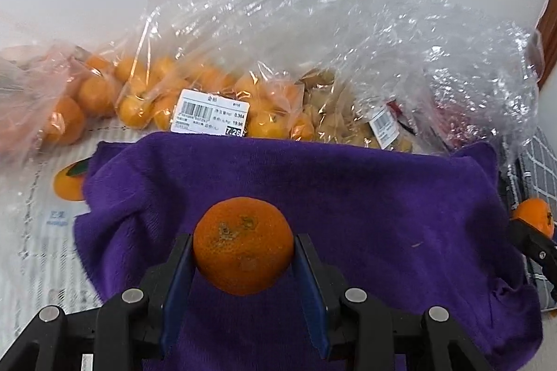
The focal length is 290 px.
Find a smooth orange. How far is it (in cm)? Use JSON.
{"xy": [243, 241], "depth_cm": 10.2}
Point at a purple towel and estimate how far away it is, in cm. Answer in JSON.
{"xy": [412, 230], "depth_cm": 20.5}
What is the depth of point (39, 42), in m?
0.228
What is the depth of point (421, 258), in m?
0.189
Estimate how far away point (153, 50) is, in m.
0.217
